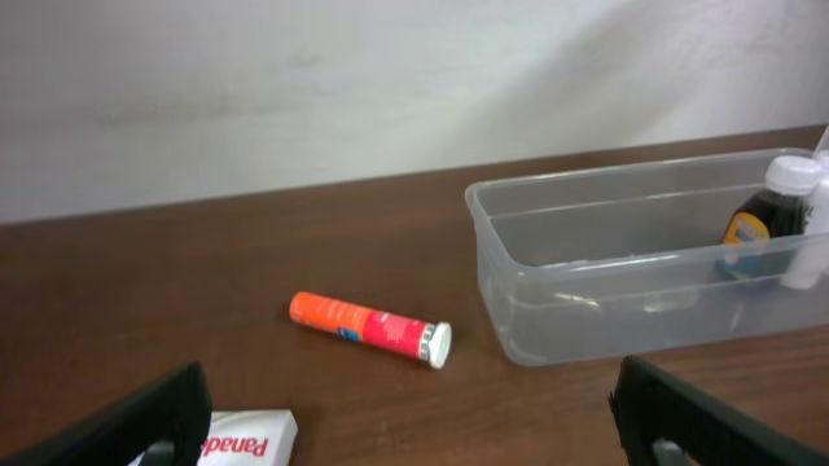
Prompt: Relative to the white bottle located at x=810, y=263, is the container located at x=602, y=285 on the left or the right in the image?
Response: left

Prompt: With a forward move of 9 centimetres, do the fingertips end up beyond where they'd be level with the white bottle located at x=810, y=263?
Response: no

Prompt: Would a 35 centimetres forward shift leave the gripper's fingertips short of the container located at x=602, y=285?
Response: no

